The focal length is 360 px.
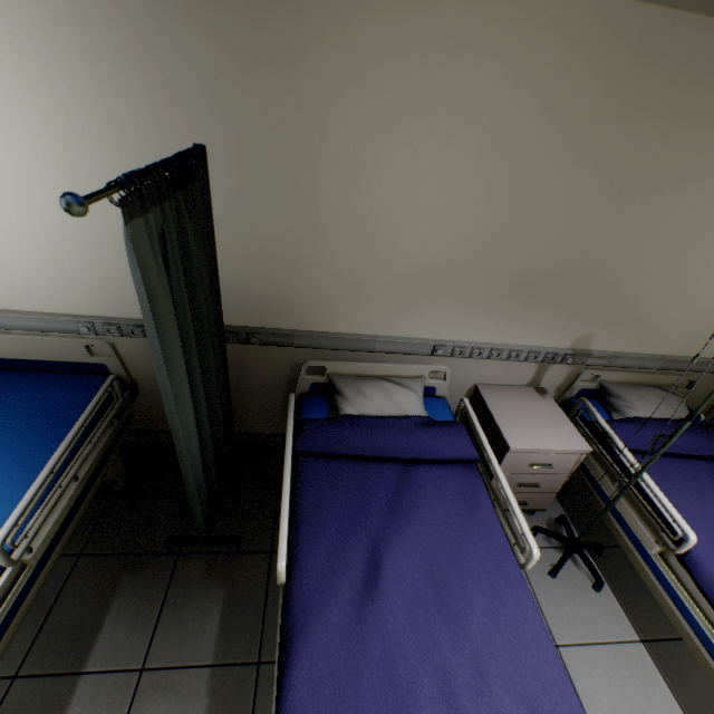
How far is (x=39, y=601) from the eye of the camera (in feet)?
5.65

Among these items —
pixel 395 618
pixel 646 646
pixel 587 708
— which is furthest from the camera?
pixel 646 646

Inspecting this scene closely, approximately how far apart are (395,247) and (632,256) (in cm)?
136

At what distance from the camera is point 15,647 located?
1.58 meters

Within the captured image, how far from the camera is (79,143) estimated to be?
4.98 feet

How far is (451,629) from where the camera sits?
130 cm

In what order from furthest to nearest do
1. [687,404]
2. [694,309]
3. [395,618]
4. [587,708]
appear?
[687,404] → [694,309] → [587,708] → [395,618]

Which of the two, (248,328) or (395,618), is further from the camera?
(248,328)

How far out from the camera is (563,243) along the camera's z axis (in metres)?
1.95

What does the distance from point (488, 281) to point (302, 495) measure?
59.8 inches

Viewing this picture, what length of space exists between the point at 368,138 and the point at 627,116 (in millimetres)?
1180

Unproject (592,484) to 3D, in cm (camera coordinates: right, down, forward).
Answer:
(148, 80, 224)

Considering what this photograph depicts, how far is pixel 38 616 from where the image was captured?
1679 millimetres

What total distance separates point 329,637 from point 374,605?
19 centimetres

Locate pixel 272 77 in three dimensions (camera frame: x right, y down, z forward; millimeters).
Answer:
(-340, -1128, 1441)

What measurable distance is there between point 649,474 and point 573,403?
24.3 inches

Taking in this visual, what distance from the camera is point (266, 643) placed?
1.71 m

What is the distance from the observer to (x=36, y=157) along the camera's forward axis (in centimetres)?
154

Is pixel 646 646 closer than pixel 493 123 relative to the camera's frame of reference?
No

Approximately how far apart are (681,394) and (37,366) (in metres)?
4.32

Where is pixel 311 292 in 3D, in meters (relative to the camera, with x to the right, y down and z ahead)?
(-0.25, -0.36, 2.00)

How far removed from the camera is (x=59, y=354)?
205cm

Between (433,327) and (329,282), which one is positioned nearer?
(329,282)
